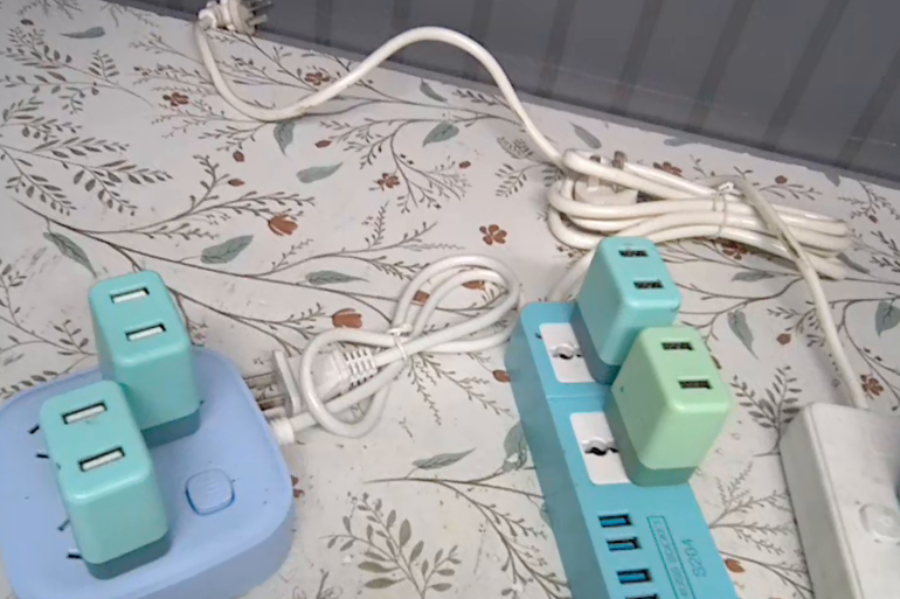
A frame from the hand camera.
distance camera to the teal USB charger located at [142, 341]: 26 cm
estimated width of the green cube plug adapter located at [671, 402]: 5 cm
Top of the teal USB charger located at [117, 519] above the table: 8 cm
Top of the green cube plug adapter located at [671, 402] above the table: 8 cm
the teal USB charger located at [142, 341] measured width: 3 cm
